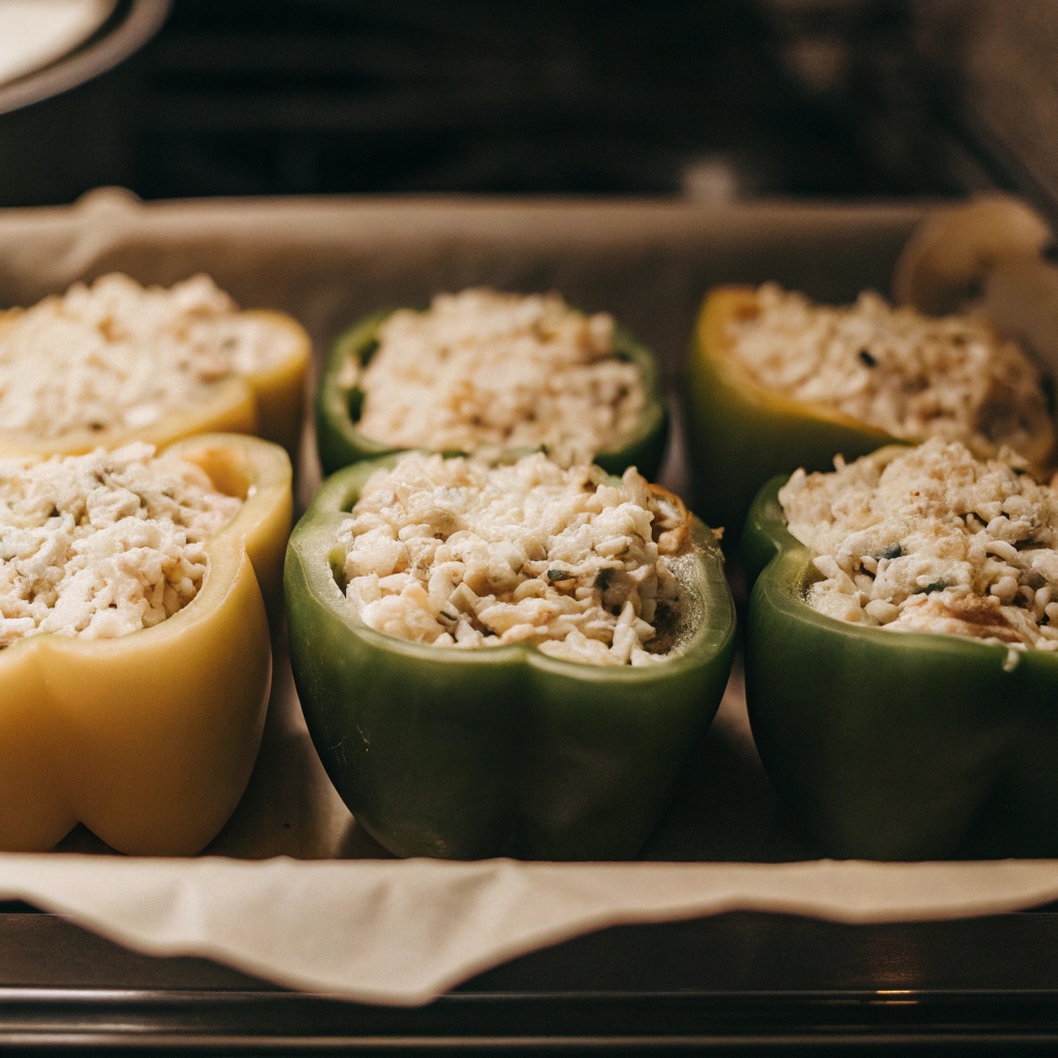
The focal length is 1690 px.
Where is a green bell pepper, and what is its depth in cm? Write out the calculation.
Location: (494, 716)
Opposite edges: (294, 675), (685, 754)
Size in pixels = √((685 − 294)² + (754 − 675)²) = 399 px
Physical size ≈ 7.5 cm
Depth = focal length × physical size / size in pixels = 1690 × 7.5 / 399 = 31.8 cm
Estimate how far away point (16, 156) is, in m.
0.45
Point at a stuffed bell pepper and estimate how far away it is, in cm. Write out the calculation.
Location: (503, 652)
Opposite edges: (284, 582), (713, 712)
Size in pixels = √((713 − 284)² + (712 − 582)²) = 448 px
Physical size ≈ 8.5 cm
Depth = focal length × physical size / size in pixels = 1690 × 8.5 / 448 = 32.1 cm
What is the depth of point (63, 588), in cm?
32.3
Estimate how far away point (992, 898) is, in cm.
28.1
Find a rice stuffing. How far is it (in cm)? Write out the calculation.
Location: (517, 558)
Opposite edges: (339, 538), (675, 577)
Size in pixels = √((675 − 339)² + (577 − 538)²) = 338 px
Physical size ≈ 6.5 cm
Depth = focal length × physical size / size in pixels = 1690 × 6.5 / 338 = 32.5 cm
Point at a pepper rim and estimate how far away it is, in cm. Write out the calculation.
Location: (335, 599)
Opposite edges: (287, 552), (732, 644)
Size in pixels = √((732 − 287)² + (644 − 552)²) = 454 px
Physical size ≈ 8.7 cm
Depth = focal length × physical size / size in pixels = 1690 × 8.7 / 454 = 32.4 cm
